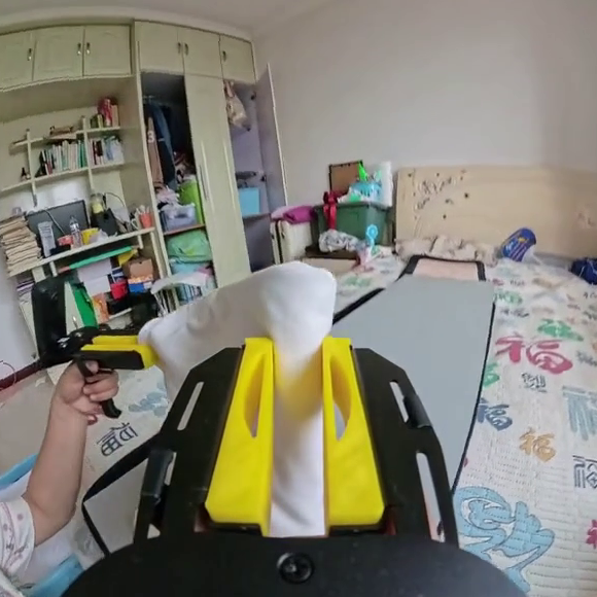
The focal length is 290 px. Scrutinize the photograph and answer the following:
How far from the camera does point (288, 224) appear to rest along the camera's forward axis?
184.58 inches

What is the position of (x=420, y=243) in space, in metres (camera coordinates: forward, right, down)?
(3.606, 1.584, -0.754)

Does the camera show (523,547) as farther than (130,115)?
No

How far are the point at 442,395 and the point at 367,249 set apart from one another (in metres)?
2.991

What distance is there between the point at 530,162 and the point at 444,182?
1270 millimetres

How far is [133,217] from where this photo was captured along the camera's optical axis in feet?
13.928

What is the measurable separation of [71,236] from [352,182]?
4383mm

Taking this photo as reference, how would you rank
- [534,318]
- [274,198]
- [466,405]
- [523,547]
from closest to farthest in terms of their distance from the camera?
[523,547] → [466,405] → [534,318] → [274,198]

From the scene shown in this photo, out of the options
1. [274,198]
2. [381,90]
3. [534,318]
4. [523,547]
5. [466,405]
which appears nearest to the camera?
[523,547]

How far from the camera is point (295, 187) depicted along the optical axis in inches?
211.26

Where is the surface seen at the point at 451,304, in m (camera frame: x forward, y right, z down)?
(1.843, 1.050, 0.012)

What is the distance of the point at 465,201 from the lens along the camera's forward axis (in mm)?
3578

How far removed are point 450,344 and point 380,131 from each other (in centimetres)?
401.2

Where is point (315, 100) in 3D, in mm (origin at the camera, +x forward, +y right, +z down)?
(4541, 297, -3507)

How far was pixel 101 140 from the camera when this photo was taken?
3976 mm

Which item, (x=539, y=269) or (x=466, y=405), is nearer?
(x=466, y=405)

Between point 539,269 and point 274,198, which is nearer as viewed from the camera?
point 539,269

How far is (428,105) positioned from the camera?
3.507 metres

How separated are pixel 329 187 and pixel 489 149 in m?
2.634

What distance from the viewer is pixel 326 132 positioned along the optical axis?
464.1 centimetres

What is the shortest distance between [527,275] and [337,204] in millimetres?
2733

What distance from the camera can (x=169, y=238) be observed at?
4629mm

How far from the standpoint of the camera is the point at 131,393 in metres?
1.223
